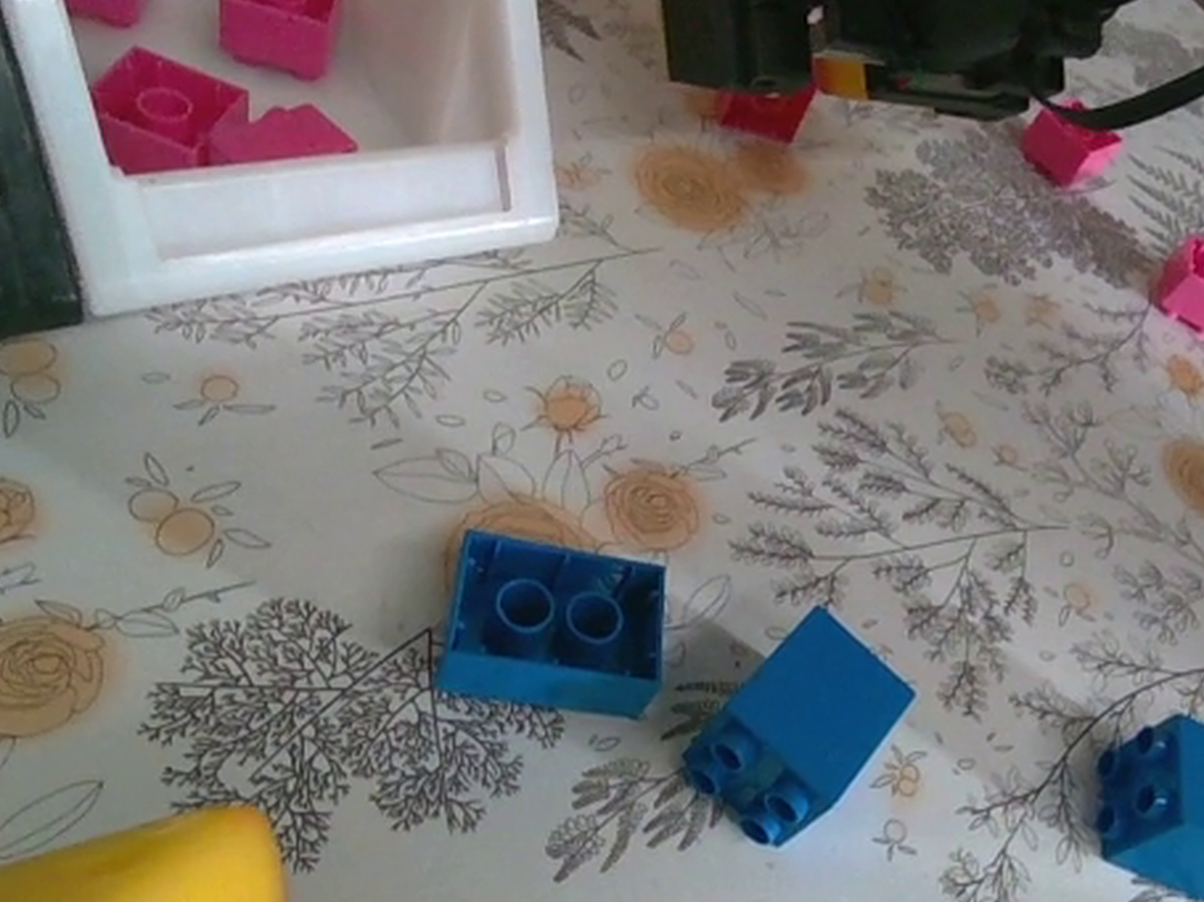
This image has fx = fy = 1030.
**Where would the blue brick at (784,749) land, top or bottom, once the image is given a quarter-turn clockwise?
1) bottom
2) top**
1

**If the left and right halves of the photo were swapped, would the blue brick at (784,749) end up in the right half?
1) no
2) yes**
1

